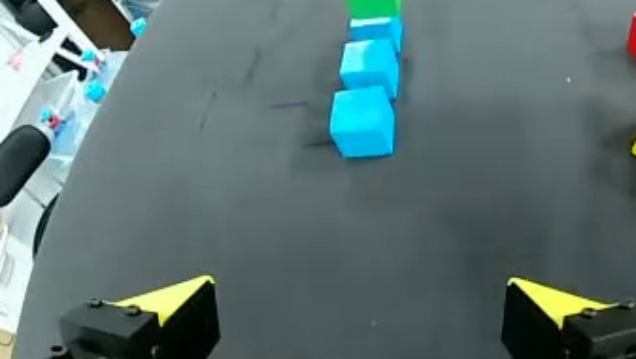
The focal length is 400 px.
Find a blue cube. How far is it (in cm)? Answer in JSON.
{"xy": [363, 112], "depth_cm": 22.4}
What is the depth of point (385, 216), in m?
0.215
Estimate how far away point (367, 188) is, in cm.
22.9
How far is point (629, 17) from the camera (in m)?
0.240
